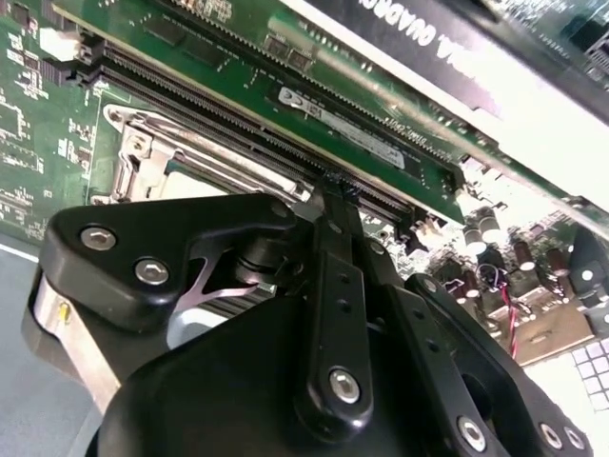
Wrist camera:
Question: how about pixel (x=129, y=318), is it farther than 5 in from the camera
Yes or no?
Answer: No.

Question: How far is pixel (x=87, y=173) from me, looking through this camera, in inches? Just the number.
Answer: 6.9

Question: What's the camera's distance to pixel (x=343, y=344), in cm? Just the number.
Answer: 7.1

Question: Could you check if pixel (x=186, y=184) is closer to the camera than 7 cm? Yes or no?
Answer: No.

